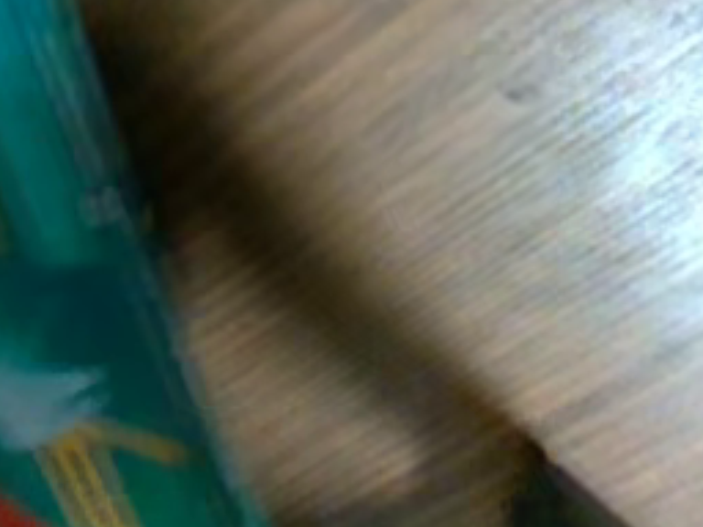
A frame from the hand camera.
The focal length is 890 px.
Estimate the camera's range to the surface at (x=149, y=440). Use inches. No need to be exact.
3 in.
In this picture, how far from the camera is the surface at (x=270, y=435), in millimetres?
92 mm.
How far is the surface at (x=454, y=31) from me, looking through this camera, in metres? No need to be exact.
0.07 m.
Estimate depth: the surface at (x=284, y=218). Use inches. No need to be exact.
3 in.
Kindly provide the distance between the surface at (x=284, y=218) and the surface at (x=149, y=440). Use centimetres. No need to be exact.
2 cm.
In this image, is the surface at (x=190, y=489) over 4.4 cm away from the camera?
Yes.
